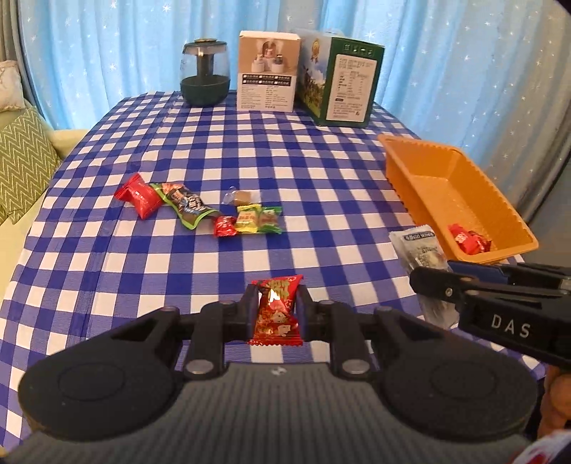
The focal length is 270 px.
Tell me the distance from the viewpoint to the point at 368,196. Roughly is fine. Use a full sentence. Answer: Measured from the camera, the point at 368,196 is 39 centimeters away.
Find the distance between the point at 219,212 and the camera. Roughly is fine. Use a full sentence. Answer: Seen from the camera, the point at 219,212 lies at a depth of 31 centimeters.
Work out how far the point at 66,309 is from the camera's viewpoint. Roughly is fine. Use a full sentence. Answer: The scene depth at the point at 66,309 is 21 centimeters.
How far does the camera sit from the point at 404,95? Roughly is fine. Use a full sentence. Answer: The point at 404,95 is at a depth of 79 centimeters.
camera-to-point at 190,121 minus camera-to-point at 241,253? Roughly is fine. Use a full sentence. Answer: The depth offset of the point at 190,121 relative to the point at 241,253 is 23 centimeters.
